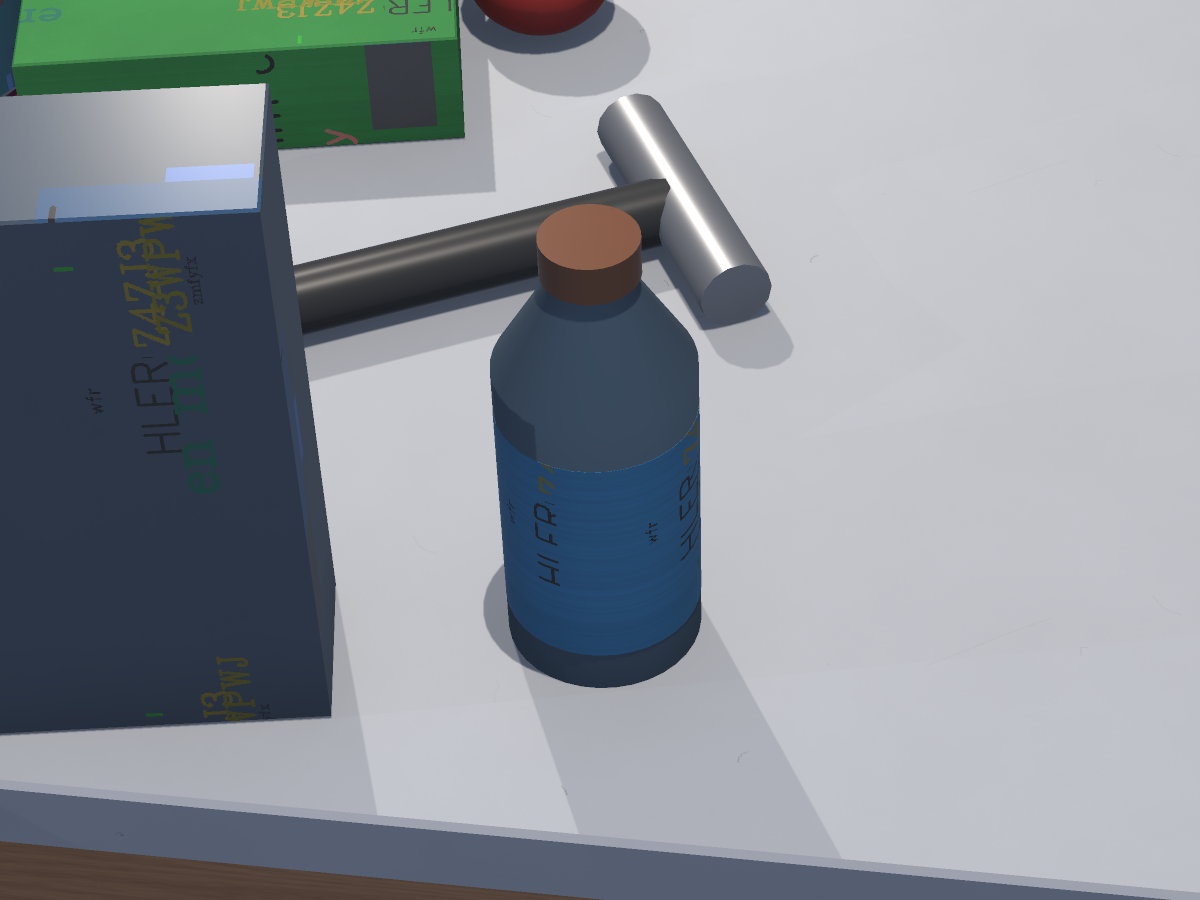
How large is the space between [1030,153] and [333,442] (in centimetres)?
29.9

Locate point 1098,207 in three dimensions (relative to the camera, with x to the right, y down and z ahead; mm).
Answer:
(186, -90, 1068)

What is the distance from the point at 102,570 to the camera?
84.5cm

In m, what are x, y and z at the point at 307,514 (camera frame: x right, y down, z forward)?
(-0.087, 0.019, 0.848)

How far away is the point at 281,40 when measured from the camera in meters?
1.081

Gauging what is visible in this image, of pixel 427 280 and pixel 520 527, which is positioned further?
pixel 427 280

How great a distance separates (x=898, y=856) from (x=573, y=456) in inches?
6.02

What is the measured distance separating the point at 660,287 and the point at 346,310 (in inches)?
4.54

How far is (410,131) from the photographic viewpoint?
1.107 meters

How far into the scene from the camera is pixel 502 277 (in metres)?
1.032

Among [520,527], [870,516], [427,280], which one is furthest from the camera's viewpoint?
[427,280]

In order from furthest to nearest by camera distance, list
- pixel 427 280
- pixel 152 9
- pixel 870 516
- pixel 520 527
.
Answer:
pixel 152 9, pixel 427 280, pixel 870 516, pixel 520 527

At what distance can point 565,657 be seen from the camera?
2.930 feet

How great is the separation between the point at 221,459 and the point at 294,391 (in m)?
0.030

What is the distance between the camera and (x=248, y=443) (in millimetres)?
813

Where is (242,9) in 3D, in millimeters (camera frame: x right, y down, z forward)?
(-137, -169, 1097)

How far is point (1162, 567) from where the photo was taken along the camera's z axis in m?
0.930

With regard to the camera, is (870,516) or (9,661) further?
(870,516)

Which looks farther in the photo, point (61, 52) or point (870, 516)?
point (61, 52)

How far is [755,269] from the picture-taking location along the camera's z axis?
101.2 cm

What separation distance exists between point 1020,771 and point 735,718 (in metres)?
0.089

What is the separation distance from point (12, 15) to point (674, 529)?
0.409 m

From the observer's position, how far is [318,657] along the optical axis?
874 millimetres
